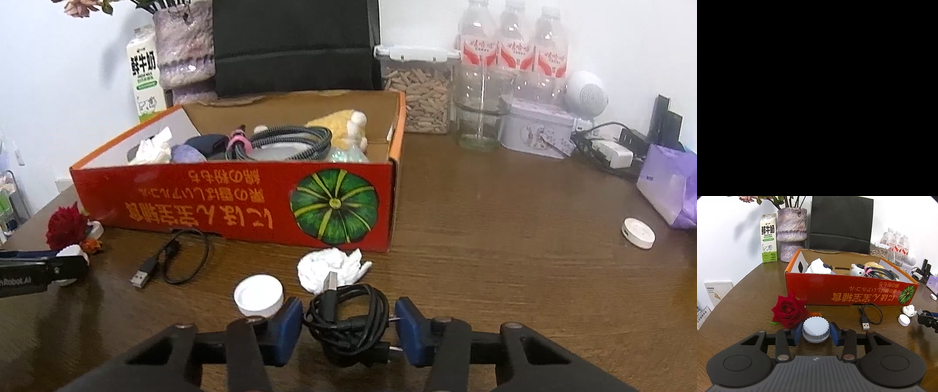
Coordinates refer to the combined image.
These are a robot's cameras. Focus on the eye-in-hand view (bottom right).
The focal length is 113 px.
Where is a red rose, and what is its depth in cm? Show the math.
Pixel: (789, 310)
Endpoints: (783, 325), (796, 298)
Apparent size = √((796 − 783)² + (325 − 298)²) = 30 px
Actual size ≈ 4.8 cm
Depth = focal length × actual size / apparent size = 113 × 4.8 / 30 = 18.1 cm
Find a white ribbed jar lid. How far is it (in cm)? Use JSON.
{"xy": [816, 329], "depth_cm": 14.2}
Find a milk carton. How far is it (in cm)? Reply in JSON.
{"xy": [768, 239], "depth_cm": 41.5}
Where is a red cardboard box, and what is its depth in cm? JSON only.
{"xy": [847, 292], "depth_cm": 20.9}
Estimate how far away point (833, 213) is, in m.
0.347
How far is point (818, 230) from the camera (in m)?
0.388
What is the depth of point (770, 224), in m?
0.379
